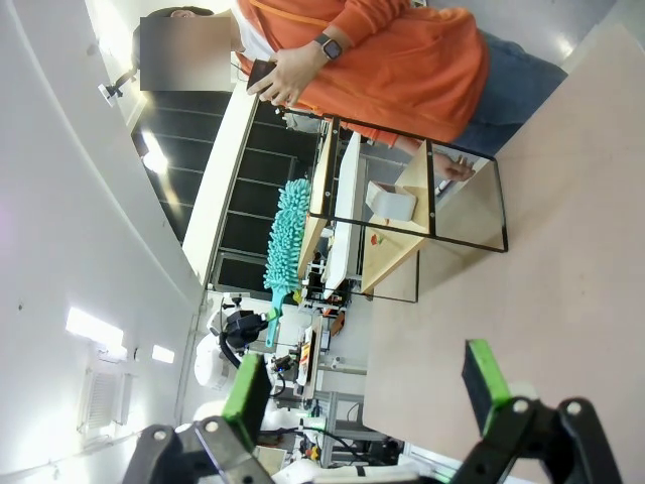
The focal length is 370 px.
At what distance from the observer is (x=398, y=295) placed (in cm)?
120.6

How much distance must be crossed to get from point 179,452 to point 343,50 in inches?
26.40

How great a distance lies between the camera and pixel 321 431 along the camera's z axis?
1.969 m

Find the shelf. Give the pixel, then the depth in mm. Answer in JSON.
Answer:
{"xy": [388, 252], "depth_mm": 769}

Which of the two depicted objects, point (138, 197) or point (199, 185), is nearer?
point (138, 197)

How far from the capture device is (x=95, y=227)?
2.382m

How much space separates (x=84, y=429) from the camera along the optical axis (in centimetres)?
224.6

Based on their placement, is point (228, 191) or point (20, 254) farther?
point (228, 191)

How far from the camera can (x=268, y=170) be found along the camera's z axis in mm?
4885

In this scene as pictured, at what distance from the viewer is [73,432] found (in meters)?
2.107

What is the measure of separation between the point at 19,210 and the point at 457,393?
7.000 ft

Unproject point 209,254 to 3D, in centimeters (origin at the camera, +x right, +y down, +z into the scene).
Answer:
(-137.5, 1.5, 460.3)

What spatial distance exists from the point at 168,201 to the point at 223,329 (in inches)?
163.26

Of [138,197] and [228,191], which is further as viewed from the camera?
[228,191]

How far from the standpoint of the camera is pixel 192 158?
15.152ft

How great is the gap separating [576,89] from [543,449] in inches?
22.72

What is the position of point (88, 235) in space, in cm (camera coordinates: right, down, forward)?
(-163.7, -12.9, 229.7)

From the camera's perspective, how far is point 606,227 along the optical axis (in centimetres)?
35.4
